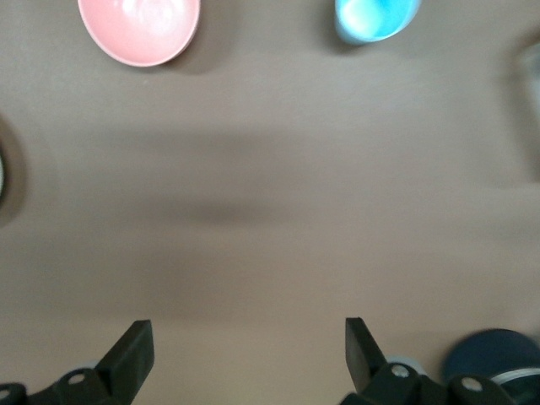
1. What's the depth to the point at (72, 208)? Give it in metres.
0.481 m.
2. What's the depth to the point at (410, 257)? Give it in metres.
0.474 m.
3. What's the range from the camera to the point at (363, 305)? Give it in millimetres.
496 mm.
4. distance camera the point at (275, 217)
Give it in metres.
0.465 m.
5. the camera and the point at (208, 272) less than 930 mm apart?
Yep.
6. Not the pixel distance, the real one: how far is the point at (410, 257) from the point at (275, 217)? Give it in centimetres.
20.6 cm.
